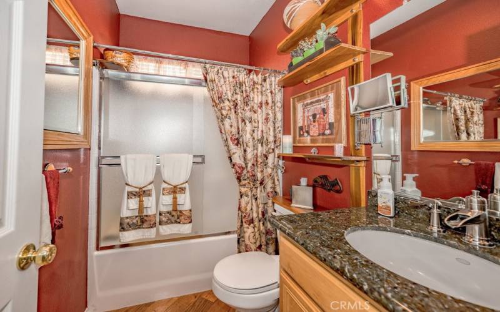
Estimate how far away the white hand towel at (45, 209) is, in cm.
84.3
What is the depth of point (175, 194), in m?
1.787
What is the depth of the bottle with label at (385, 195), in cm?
97.2
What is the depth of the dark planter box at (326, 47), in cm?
122.1
